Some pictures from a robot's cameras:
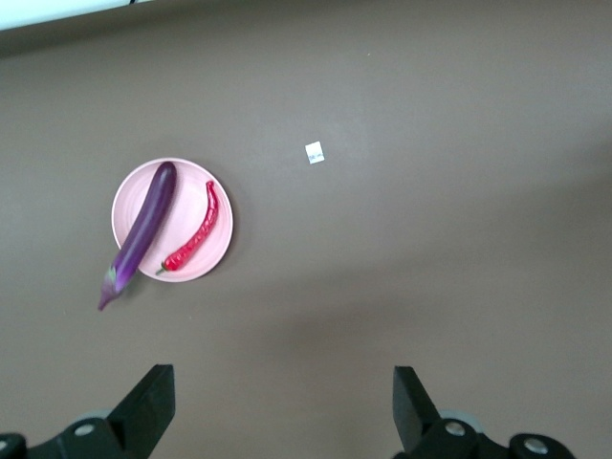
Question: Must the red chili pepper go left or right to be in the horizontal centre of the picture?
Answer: right

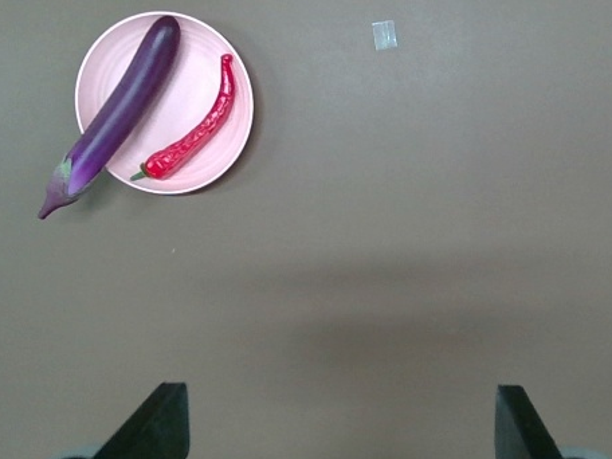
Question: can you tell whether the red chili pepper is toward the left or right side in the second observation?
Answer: left

